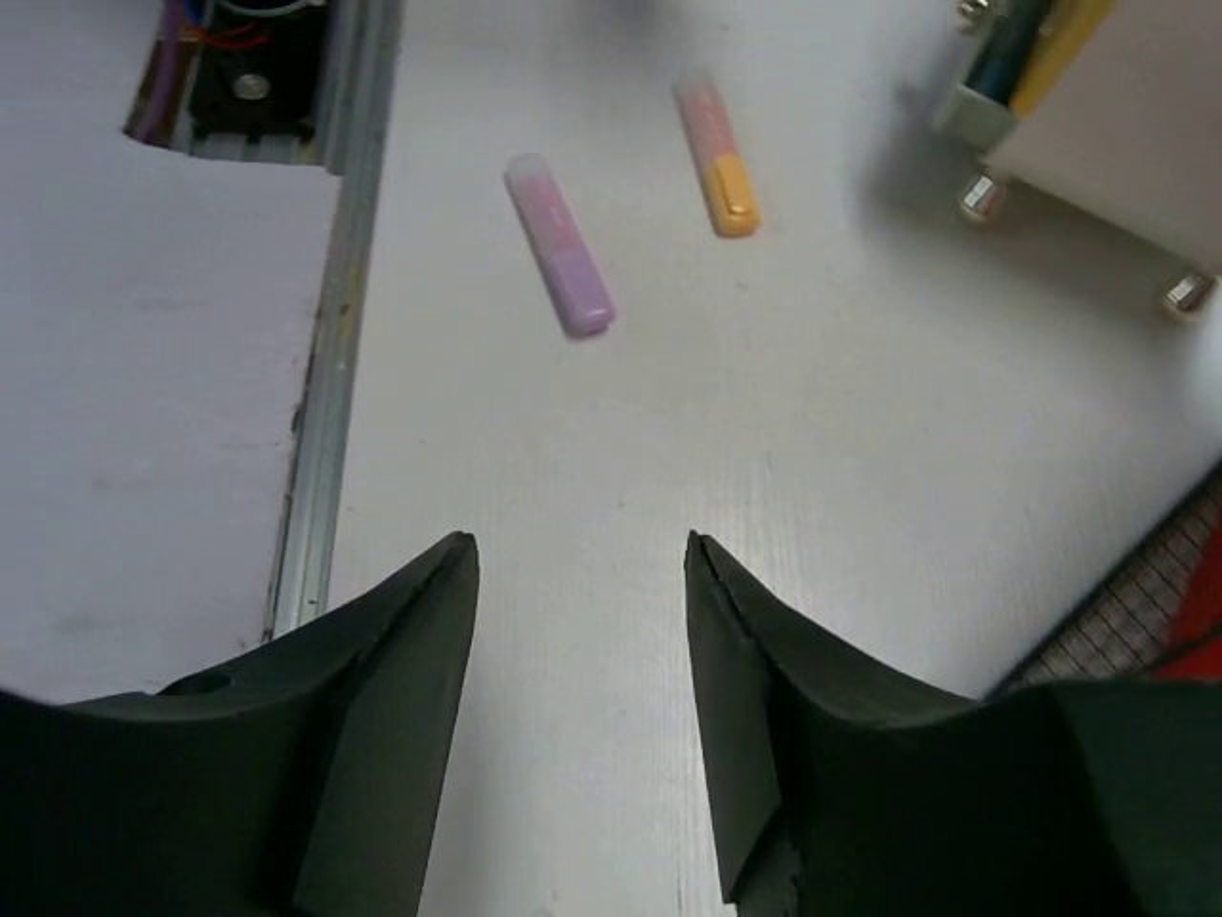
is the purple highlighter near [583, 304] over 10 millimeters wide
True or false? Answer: True
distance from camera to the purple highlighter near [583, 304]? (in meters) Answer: 0.384 meters
